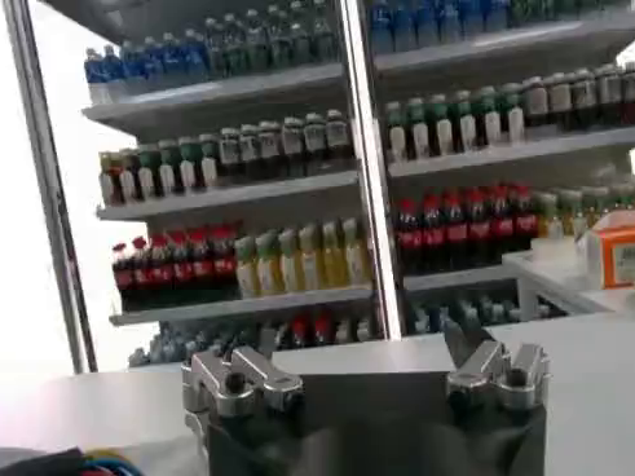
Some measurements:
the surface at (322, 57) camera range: 140 cm
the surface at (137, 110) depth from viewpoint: 150 cm
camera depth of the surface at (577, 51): 135 cm
